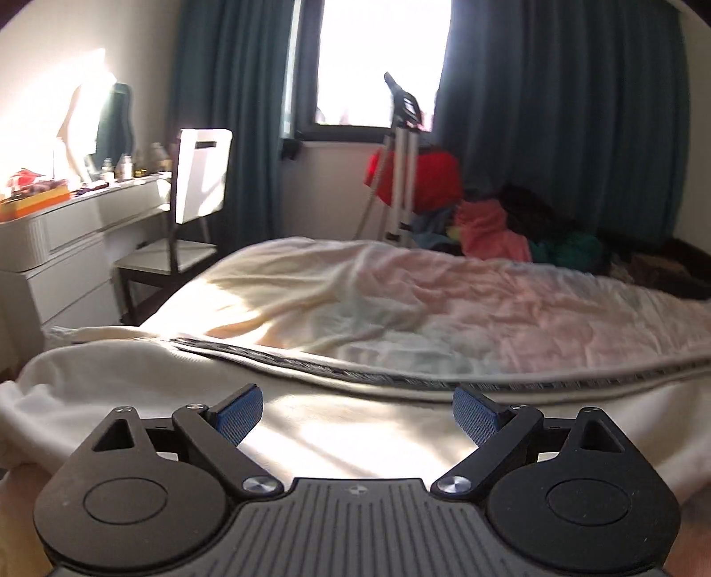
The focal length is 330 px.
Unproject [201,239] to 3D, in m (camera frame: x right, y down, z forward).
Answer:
(-0.870, -0.385, 1.712)

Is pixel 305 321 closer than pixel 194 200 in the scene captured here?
Yes

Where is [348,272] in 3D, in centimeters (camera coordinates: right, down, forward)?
(-1.2, -5.4, 50.6)

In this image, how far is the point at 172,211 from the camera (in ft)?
3.47

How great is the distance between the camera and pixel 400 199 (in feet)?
3.78

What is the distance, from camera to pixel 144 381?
0.24m

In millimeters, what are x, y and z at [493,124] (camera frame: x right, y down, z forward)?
(650, -870, 1302)

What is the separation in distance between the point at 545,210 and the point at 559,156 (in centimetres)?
41.8

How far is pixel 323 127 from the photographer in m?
1.58

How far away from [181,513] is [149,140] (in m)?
2.03

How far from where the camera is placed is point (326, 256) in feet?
1.79

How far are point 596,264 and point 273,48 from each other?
1.81 meters

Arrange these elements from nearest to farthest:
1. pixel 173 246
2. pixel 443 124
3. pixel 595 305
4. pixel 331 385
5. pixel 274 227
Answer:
pixel 331 385 → pixel 595 305 → pixel 173 246 → pixel 443 124 → pixel 274 227

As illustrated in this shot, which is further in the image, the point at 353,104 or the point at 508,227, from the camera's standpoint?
the point at 353,104

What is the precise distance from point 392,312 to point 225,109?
1728 mm

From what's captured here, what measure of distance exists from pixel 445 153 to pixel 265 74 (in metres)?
1.03

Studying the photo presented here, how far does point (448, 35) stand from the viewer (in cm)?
113.5

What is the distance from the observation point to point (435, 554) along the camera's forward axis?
0.04 m

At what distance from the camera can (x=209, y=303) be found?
0.43 meters

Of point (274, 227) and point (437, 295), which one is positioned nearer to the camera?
point (437, 295)

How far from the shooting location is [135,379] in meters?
0.24

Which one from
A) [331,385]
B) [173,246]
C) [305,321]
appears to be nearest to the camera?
[331,385]

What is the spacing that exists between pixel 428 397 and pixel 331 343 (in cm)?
14.0
